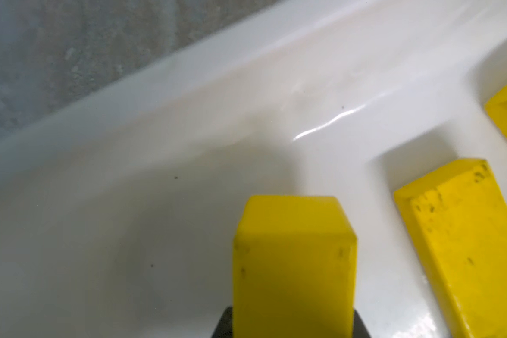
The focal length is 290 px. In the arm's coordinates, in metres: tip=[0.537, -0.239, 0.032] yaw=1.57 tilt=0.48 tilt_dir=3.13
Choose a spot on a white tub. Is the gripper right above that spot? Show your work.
White tub: pixel (54, 262)
Going straight down, the gripper lands at: (287, 317)
Gap right in the image: about -0.086 m
Gap up in the image: about 0.013 m
Image right, in the arm's axes = (cos(yaw), sin(yaw)) = (cos(1.57), sin(1.57)) = (0.001, 1.000)
Image up, in the arm's axes = (-sin(yaw), cos(yaw)) = (-1.000, 0.001)
Move = gap right * image right + gap up * image up = -0.086 * (0.001, 1.000) + 0.013 * (-1.000, 0.001) = (-0.013, -0.086) m
New position = tip + move = (0.537, -0.239) + (-0.013, -0.086) = (0.524, -0.325) m
Distance to move = sqrt((-0.013)^2 + (-0.086)^2) = 0.087 m
Lined up (within 0.02 m)? 0.087 >= 0.02, so no
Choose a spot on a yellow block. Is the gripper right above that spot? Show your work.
Yellow block: pixel (451, 204)
Going straight down, the gripper lands at: (287, 317)
Gap right in the image: about 0.054 m
Gap up in the image: about 0.034 m
Image right, in the arm's axes = (cos(yaw), sin(yaw)) = (cos(1.57), sin(1.57)) = (0.001, 1.000)
Image up, in the arm's axes = (-sin(yaw), cos(yaw)) = (-1.000, 0.001)
Move = gap right * image right + gap up * image up = 0.054 * (0.001, 1.000) + 0.034 * (-1.000, 0.001) = (-0.034, 0.054) m
New position = tip + move = (0.537, -0.239) + (-0.034, 0.054) = (0.503, -0.185) m
Distance to move = sqrt((-0.034)^2 + 0.054^2) = 0.064 m
Lined up (within 0.02 m)? 0.064 >= 0.02, so no
